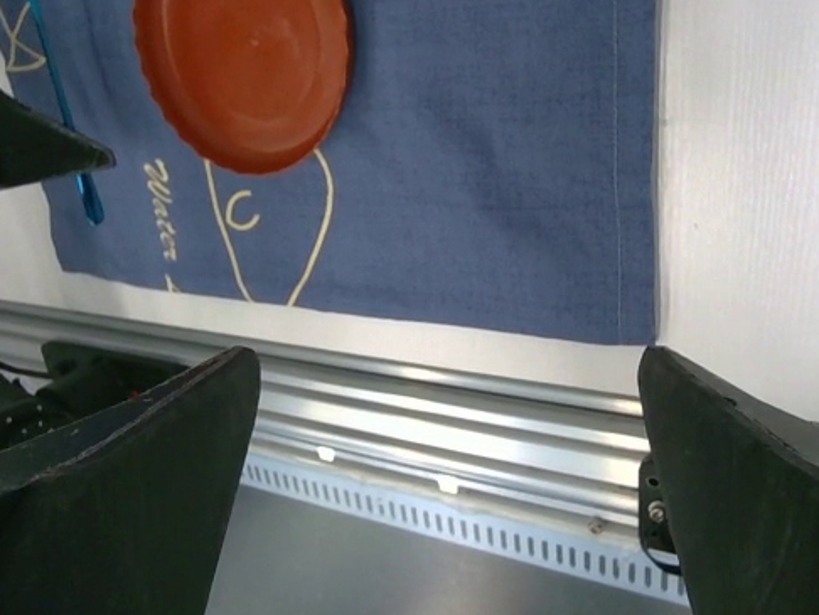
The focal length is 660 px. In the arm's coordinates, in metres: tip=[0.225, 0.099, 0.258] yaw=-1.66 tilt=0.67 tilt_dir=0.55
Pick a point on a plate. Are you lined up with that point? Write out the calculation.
Plate: at (241, 31)
Spot straight below the gripper: (643, 164)
Gap right in the picture ≈ -0.269 m
Gap up in the picture ≈ 0.063 m
Picture right, in the arm's axes = (cos(yaw), sin(yaw)) = (cos(-1.66), sin(-1.66)) = (-0.089, -0.996)
Picture up, in the arm's axes = (-sin(yaw), cos(yaw)) = (0.996, -0.089)
Move = gap right * picture right + gap up * picture up = -0.269 * (-0.089, -0.996) + 0.063 * (0.996, -0.089) = (0.087, 0.262) m
New position = tip + move = (0.225, 0.099) + (0.087, 0.262) = (0.312, 0.361) m
Length of the move = sqrt(0.087^2 + 0.262^2) = 0.276 m
Lined up (within 0.02 m)? 0.276 >= 0.02, so no
